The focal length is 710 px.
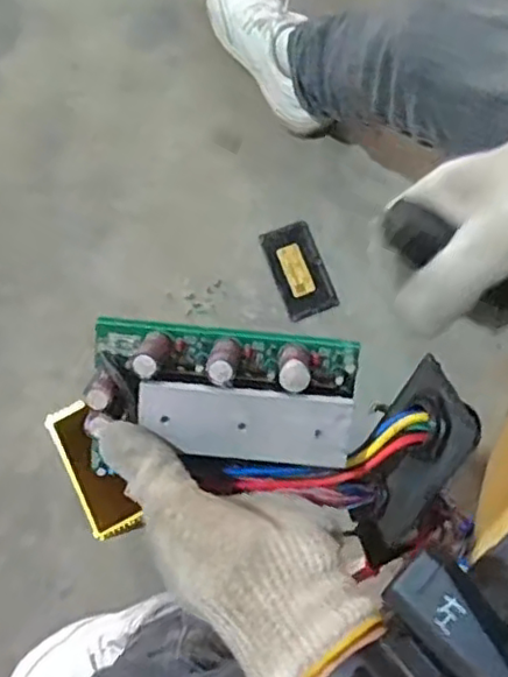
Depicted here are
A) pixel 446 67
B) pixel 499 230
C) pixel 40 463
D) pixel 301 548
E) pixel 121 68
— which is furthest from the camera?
pixel 121 68

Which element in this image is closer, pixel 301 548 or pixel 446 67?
pixel 301 548

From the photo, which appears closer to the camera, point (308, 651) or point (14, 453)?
point (308, 651)

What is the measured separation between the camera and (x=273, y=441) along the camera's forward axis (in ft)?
1.233

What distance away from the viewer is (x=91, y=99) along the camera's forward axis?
3.141ft

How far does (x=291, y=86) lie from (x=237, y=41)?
10.8cm

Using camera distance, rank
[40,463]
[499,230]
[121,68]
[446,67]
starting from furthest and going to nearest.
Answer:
[121,68] > [40,463] > [446,67] > [499,230]

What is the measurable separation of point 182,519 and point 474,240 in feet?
0.608

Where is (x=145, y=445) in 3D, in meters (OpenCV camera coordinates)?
(-0.053, 0.052, 0.364)

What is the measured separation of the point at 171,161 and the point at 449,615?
0.736 meters

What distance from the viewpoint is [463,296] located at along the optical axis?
331 millimetres

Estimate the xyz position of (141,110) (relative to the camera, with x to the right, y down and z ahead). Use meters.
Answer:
(-0.152, -0.309, 0.952)

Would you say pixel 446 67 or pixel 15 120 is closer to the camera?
pixel 446 67

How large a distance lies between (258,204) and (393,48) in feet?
1.122

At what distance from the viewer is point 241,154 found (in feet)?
2.920

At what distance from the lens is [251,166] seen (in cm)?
88.8

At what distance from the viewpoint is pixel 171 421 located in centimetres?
37.7

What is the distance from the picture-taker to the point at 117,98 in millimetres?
959

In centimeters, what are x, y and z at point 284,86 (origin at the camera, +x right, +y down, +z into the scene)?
(3.7, -30.4, 83.7)

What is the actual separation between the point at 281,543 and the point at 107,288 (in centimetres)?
58.2

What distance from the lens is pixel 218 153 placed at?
0.894 m

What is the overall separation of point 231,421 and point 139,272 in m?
0.528

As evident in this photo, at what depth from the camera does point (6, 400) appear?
86.4 cm
